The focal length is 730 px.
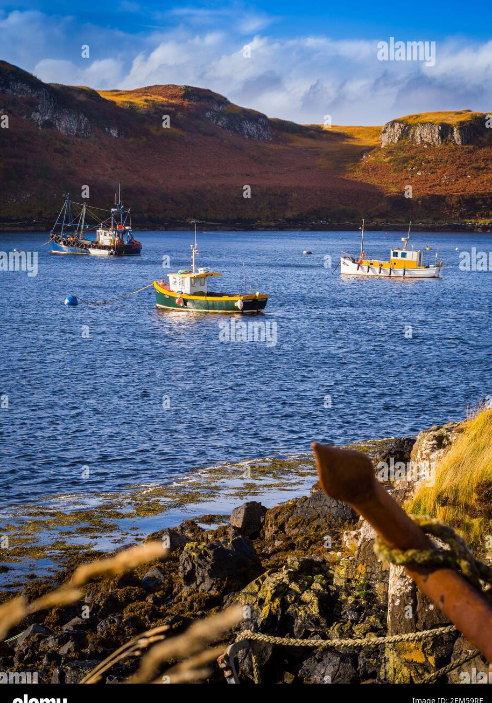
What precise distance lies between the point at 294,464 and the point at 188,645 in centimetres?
1123

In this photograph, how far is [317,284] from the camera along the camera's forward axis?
243 feet

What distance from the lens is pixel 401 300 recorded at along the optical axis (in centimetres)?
6520

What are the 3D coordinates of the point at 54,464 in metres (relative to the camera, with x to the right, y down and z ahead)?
(-5.27, 3.10, 20.14)

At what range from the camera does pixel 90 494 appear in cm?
1796

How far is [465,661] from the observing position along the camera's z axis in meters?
6.87

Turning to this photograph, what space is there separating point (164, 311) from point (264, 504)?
38.9 metres

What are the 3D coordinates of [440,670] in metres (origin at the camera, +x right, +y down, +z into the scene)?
(1.75, 2.87, 6.57)

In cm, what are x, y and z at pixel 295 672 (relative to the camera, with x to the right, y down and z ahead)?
(57, 367, 838)

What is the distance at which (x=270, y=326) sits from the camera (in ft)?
157

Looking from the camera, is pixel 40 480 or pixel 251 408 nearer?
pixel 40 480

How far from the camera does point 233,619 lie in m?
9.68

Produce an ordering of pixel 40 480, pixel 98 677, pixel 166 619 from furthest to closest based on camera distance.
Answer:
pixel 40 480, pixel 166 619, pixel 98 677

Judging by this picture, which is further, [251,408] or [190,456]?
[251,408]

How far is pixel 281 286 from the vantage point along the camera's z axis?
232ft

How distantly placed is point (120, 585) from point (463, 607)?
10.2 m

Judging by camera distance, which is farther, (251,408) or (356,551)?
(251,408)

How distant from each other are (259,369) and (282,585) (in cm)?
2550

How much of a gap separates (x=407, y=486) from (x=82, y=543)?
6771mm

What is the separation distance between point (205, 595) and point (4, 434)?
13946mm

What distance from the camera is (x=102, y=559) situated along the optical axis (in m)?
13.7

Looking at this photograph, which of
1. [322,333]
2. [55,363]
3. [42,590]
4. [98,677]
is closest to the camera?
[98,677]

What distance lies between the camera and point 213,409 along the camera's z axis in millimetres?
27096
